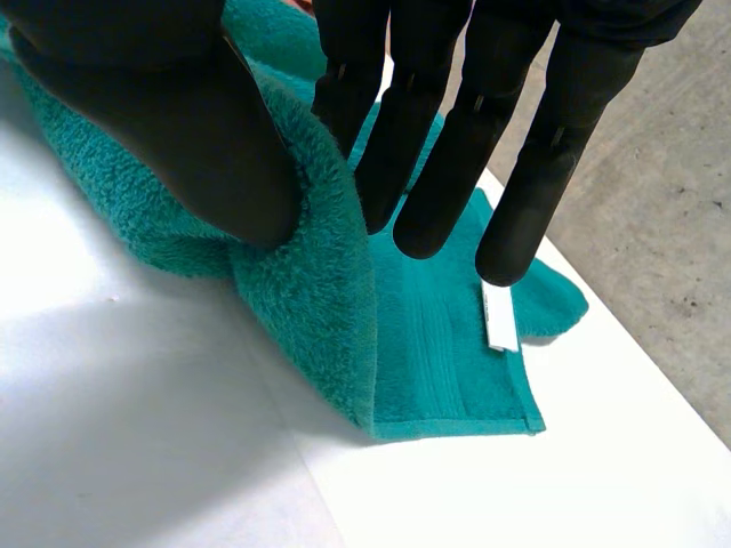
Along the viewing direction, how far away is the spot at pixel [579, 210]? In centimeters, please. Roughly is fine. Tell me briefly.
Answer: The spot at pixel [579, 210] lies at roughly 60 cm from the camera.
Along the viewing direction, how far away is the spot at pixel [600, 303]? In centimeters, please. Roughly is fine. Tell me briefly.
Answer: The spot at pixel [600, 303] lies at roughly 58 cm from the camera.
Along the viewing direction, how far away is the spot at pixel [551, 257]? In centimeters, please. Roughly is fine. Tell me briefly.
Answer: The spot at pixel [551, 257] lies at roughly 59 cm from the camera.
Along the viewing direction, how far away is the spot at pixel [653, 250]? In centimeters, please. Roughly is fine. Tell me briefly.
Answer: The spot at pixel [653, 250] lies at roughly 55 cm from the camera.
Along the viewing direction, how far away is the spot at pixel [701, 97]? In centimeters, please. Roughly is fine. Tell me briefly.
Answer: The spot at pixel [701, 97] lies at roughly 51 cm from the camera.
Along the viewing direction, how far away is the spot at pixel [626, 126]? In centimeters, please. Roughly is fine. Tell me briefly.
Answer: The spot at pixel [626, 126] lies at roughly 56 cm from the camera.
